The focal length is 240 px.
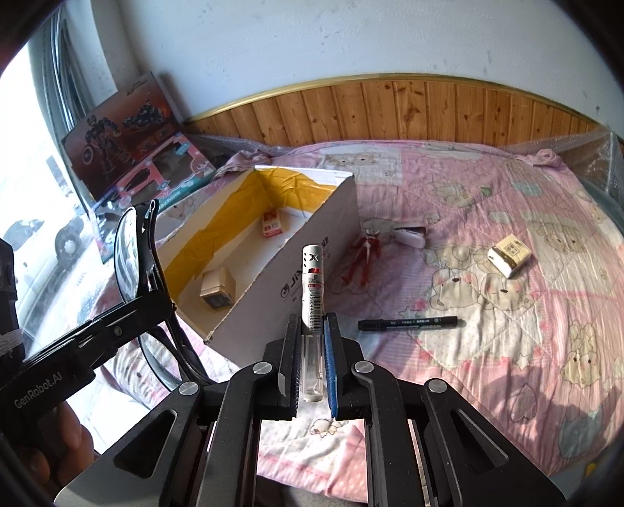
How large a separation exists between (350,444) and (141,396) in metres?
0.34

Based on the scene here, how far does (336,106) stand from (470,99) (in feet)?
1.35

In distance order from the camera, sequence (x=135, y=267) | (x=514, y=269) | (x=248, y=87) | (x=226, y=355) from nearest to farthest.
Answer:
(x=135, y=267)
(x=226, y=355)
(x=514, y=269)
(x=248, y=87)

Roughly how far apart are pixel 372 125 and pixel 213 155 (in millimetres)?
579

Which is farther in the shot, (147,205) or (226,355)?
(226,355)

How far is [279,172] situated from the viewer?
0.43 meters

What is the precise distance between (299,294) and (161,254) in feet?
0.79

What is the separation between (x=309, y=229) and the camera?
0.29 metres

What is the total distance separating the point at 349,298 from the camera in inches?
13.37

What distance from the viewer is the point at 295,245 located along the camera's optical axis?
10.90 inches

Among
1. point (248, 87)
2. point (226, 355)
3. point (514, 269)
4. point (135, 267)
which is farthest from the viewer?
point (248, 87)

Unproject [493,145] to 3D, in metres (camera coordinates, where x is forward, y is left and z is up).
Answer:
(0.521, -0.575, 0.353)

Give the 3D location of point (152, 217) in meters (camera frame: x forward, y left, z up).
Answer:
(0.125, 0.097, 0.025)

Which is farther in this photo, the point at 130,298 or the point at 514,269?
the point at 514,269

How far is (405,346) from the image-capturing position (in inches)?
10.68

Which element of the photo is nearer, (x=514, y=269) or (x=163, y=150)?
(x=514, y=269)

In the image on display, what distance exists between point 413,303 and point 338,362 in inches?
10.44

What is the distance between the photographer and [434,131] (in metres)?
0.58

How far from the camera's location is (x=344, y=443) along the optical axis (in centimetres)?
20.6

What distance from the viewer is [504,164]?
484 mm

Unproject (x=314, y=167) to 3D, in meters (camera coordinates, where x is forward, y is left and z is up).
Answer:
(0.652, -0.015, 0.261)

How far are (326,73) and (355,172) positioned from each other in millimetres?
328

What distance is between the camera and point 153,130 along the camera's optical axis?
26.77 inches
